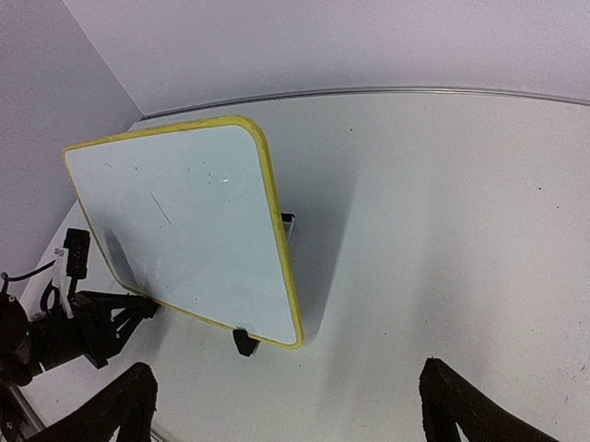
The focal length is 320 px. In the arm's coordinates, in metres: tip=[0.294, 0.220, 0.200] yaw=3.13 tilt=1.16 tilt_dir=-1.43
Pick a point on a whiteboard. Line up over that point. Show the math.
Whiteboard: at (179, 203)
Spot straight below the gripper: (365, 411)
Error right in the picture: about -0.115 m
Error up in the picture: about 0.151 m
Picture right, in the arm's axes = (cos(yaw), sin(yaw)) = (cos(3.13), sin(3.13)) = (-1.000, 0.012)
Picture up, in the arm's axes = (-sin(yaw), cos(yaw)) = (-0.012, -1.000)
Move = error right * picture right + error up * picture up = -0.115 * (-1.000, 0.012) + 0.151 * (-0.012, -1.000) = (0.113, -0.152) m
New position = tip + move = (0.294, 0.220) + (0.113, -0.152) = (0.407, 0.068) m
Distance to move = sqrt(0.113^2 + (-0.152)^2) = 0.189 m
Already lined up (within 0.02 m)? 0.189 >= 0.02, so no
